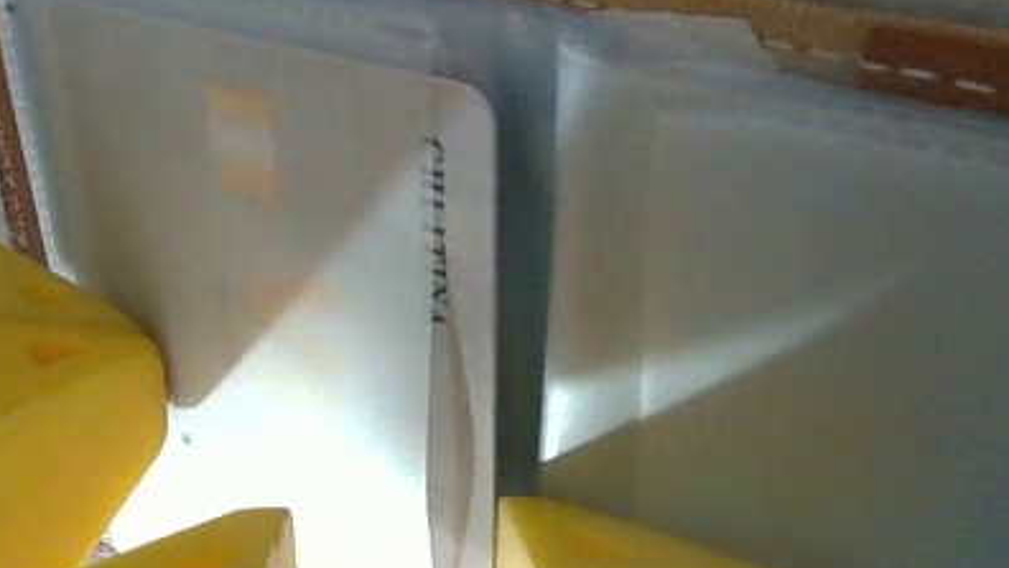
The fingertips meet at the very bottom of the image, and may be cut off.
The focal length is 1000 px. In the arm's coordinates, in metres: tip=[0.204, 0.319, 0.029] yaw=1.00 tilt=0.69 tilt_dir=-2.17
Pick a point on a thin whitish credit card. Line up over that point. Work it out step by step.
Thin whitish credit card: at (279, 202)
Spot straight below the gripper: (460, 490)
Gap right in the image ≈ -0.022 m
Gap up in the image ≈ 0.026 m
Image right, in the arm's axes = (cos(yaw), sin(yaw)) = (cos(1.00), sin(1.00)) = (0.540, 0.841)
Image up, in the arm's axes = (-sin(yaw), cos(yaw)) = (-0.841, 0.540)
Move = gap right * image right + gap up * image up = -0.022 * (0.540, 0.841) + 0.026 * (-0.841, 0.540) = (-0.034, -0.004) m
Target = tip + move = (0.204, 0.319) + (-0.034, -0.004) = (0.170, 0.315) m
Distance to move = sqrt((-0.034)^2 + (-0.004)^2) = 0.034 m
Already lined up (within 0.02 m)? 0.034 >= 0.02, so no
